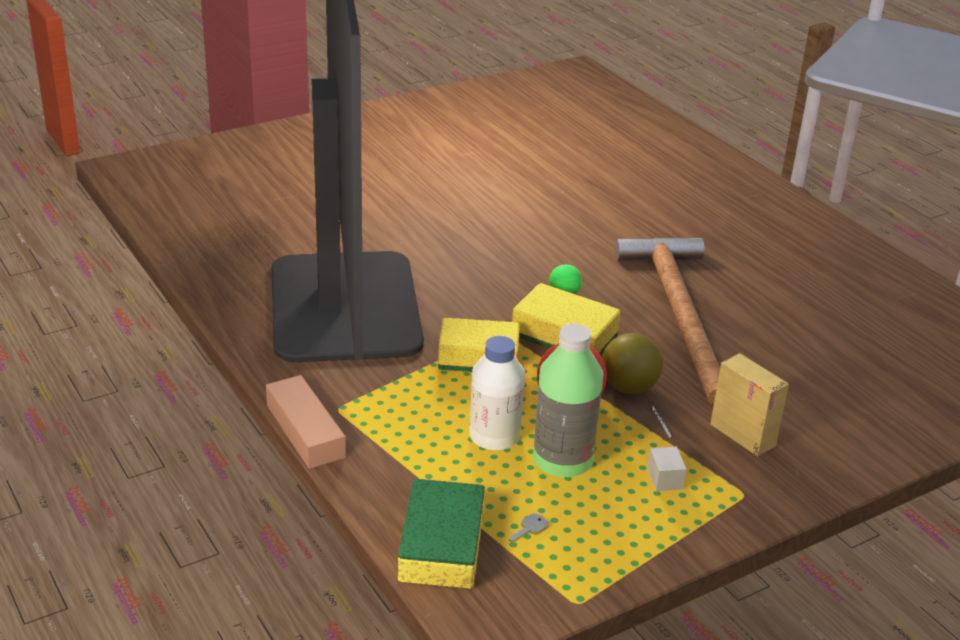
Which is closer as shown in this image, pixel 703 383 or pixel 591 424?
pixel 591 424

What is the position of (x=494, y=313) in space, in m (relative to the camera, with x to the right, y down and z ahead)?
(0.017, -0.008, 1.584)

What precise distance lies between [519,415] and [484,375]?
6.4 centimetres

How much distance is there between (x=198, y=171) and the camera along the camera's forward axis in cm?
184.9

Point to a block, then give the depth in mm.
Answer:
(305, 421), 1350 mm

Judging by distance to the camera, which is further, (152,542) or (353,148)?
(152,542)

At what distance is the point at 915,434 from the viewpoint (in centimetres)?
142.4

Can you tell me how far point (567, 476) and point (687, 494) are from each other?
0.121 meters

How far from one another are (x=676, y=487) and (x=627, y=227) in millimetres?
526

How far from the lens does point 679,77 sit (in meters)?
3.801

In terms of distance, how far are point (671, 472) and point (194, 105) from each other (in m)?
2.496

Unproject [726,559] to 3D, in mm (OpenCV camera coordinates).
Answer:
(232, 225, 1253)

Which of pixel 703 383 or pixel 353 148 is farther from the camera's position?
pixel 703 383

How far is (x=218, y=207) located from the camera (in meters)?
1.768

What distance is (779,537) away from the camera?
1282 mm

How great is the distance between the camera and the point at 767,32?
4118 mm

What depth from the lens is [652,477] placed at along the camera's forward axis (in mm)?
1340

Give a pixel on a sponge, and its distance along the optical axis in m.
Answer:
(560, 311), 1.527 m

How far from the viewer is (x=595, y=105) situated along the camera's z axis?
82.08 inches
